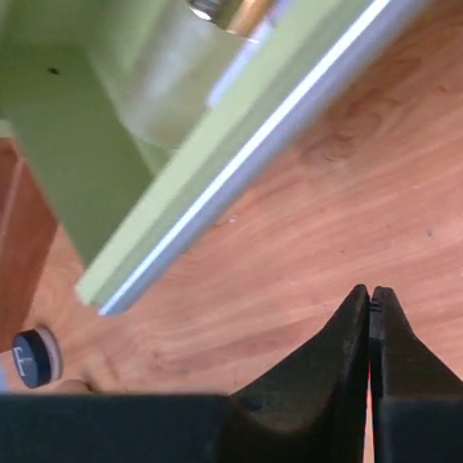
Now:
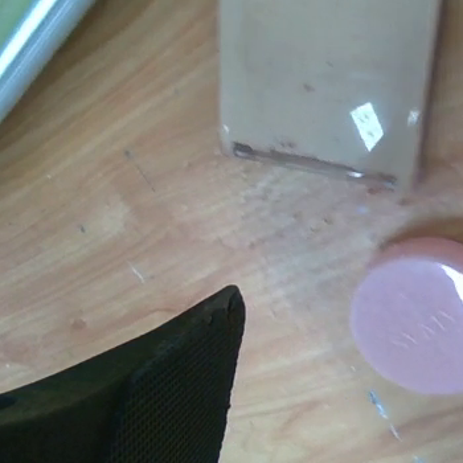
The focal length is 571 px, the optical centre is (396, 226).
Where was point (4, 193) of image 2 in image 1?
[374, 197]
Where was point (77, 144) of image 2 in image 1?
[449, 164]
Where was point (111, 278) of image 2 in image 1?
[441, 279]
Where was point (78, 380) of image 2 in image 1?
on the gripper
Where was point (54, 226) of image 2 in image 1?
[406, 229]
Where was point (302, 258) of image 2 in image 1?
out of view
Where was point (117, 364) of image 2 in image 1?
on the gripper
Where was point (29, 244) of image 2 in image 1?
[380, 240]
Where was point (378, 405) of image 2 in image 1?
out of view
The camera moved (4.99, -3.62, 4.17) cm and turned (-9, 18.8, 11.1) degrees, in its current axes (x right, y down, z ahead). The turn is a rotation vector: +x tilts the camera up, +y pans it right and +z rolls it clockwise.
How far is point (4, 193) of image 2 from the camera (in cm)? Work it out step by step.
In image 1: (374, 197)
Lens distortion: too large to triangulate
Depth by eye ≈ 23.9 cm
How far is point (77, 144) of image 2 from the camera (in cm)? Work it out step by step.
In image 1: (449, 164)
Lens distortion: small
With the camera's turn undone = (449, 164) rotated by (9, -18.8, -11.1) degrees = (235, 77)
Disparity in x = 235 - 77 = 158 px
Pixels from centre = 235 - 396 = -161 px
Depth = (focal length × move right - pixels from centre × move ahead) / disparity = (571 × 4.99 - (-161) × 4.17) / 158 = (2849.29 - (-671.37)) / 158 = 3520.66 / 158 = 22.3 cm
